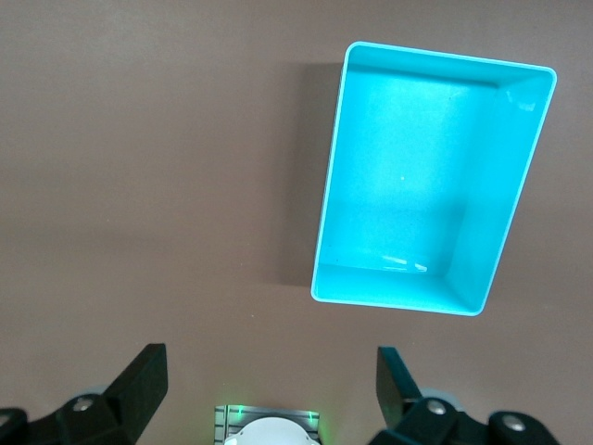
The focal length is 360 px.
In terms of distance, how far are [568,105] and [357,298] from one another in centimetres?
40.7

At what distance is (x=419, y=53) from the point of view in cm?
39.8

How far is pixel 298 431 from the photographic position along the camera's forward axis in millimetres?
663

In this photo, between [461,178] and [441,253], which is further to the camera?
[441,253]

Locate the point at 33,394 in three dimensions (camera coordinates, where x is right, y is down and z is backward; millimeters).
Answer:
(-485, 312, -651)

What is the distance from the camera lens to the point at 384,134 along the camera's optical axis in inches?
20.30

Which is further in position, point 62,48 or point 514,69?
point 62,48

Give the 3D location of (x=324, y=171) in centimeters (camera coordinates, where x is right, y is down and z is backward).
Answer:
(3.8, -7.8, -53.0)

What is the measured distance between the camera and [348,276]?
55.6cm

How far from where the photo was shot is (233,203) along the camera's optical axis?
54.4cm

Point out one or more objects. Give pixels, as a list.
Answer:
- bin (331,185)

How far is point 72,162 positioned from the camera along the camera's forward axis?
521 millimetres

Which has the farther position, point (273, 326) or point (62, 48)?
point (273, 326)

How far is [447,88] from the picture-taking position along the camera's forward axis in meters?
0.496

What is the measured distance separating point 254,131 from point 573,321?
24.64 inches

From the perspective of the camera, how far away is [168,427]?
0.680m

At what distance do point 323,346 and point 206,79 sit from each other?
0.466 m

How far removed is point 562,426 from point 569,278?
323 millimetres
